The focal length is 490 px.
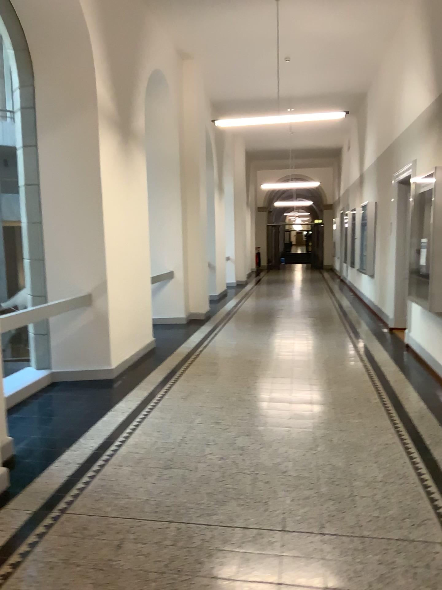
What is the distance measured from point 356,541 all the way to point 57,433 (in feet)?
7.97

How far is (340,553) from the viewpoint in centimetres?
237

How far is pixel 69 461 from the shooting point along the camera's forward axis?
341cm

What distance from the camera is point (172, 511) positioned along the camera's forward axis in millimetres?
2742

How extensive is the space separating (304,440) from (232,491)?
3.01 ft

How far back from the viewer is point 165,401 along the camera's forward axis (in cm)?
459

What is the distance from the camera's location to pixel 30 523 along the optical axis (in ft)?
8.74

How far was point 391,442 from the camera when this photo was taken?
3.61 m

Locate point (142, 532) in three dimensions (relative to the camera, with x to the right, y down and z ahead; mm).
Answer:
(-412, 1242, 2557)

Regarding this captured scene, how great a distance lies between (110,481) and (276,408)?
5.72ft

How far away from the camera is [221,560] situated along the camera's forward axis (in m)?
2.34

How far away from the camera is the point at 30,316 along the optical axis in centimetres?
421

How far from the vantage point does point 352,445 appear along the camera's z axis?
3.58 m

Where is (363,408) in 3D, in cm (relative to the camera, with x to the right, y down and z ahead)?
(125, 101, 432)

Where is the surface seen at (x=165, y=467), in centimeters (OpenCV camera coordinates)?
(-37, 116, 327)
